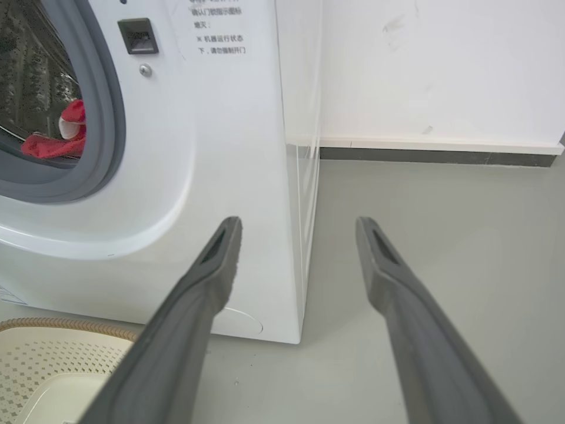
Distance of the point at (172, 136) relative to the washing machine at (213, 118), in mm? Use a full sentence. In the real scene, the washing machine at (213, 118) and the point at (172, 136) are separated by 59 mm, point to point.
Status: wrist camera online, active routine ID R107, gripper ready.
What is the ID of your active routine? R107
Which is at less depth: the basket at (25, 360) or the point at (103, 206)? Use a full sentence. Of the two, the basket at (25, 360) and the point at (103, 206), the one nearest the camera is the point at (103, 206).
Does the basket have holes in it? Yes, its sides are perforated with small holes.
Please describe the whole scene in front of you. A white front-loading machine stands on a grey floor with its round opening in view, and something red and white is inside the drum. A cream perforated basket sits on the floor at the lower left. A plain white wall is in the background, and two grey gripper fingers reach in from the bottom.
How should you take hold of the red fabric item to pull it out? Pinch a loose fold and pull gently.
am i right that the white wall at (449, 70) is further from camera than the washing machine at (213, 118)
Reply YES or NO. YES
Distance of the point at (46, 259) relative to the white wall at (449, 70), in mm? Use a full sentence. The vector from the white wall at (449, 70) to the point at (46, 259) has a length of 892 mm.
